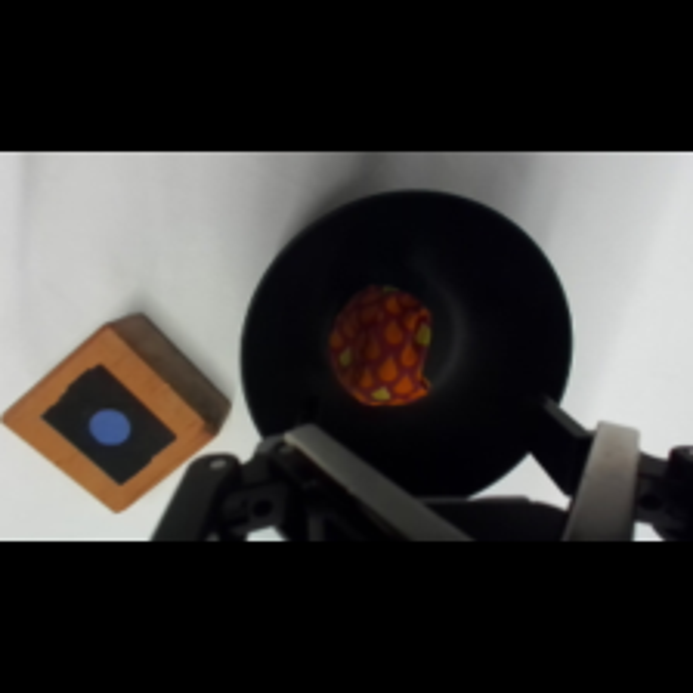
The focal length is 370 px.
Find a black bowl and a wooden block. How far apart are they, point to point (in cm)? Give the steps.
Black bowl: at (502, 317), depth ≈ 22.7 cm
Wooden block: at (125, 409), depth ≈ 21.4 cm
Difference in the image plane ≈ 22.8 cm
Depth difference = 22.7 − 21.4 = 1.3 cm
Straight-line distance = √(difference in the image plane² + depth difference²) = √(22.8² + 1.3²) = 22.8 cm
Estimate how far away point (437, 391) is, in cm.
26.0
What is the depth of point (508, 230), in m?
0.18
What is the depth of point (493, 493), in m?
0.29
